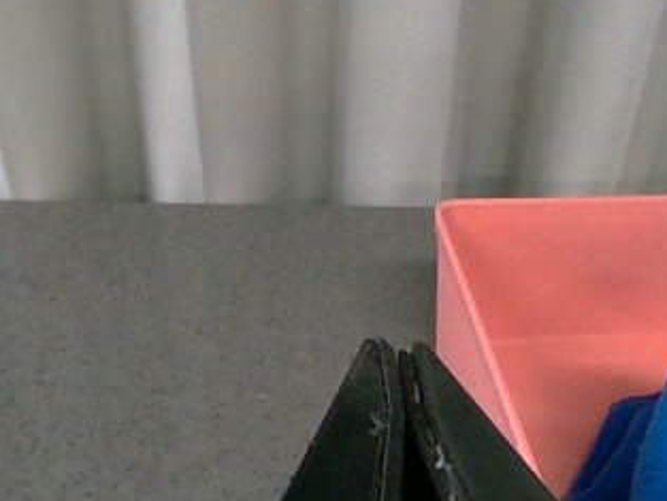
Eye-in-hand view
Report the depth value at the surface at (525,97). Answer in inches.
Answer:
27.4
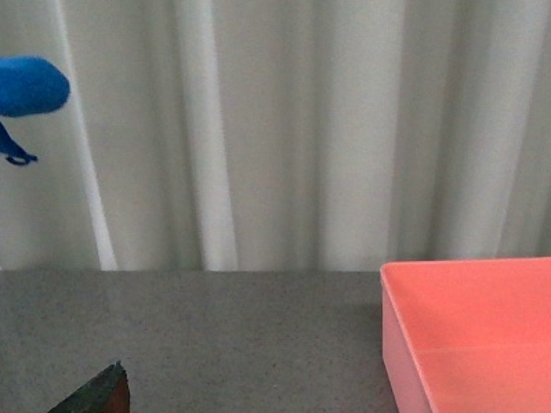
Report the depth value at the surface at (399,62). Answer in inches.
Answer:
23.2
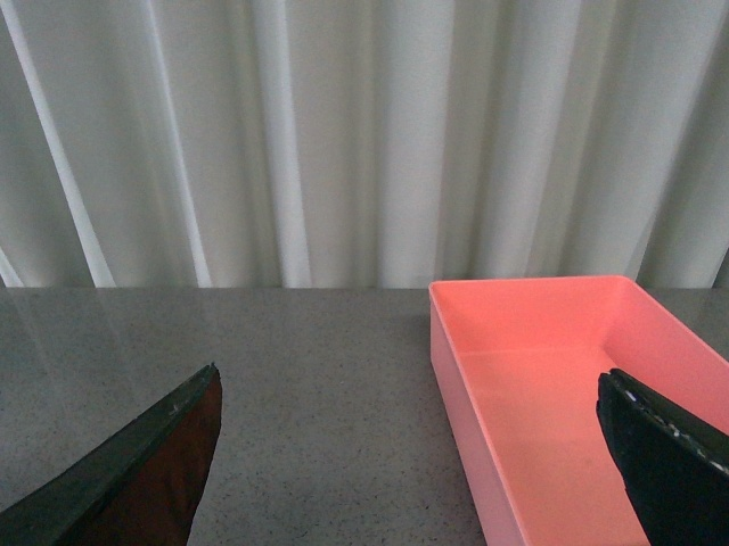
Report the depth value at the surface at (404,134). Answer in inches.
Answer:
23.7
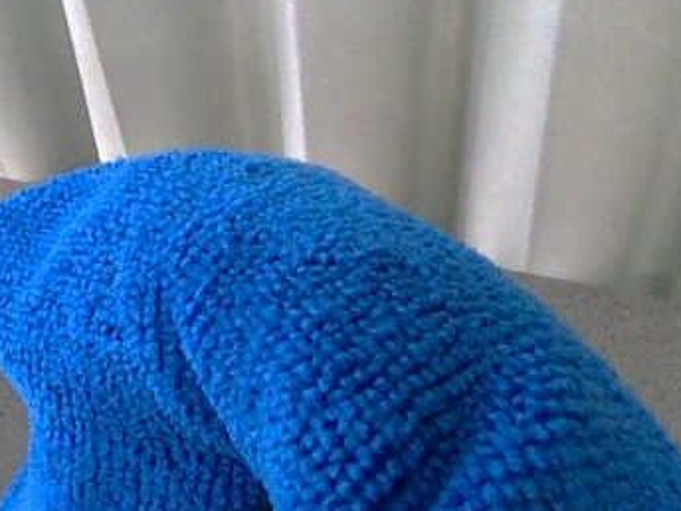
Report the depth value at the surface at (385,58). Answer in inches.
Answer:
21.1
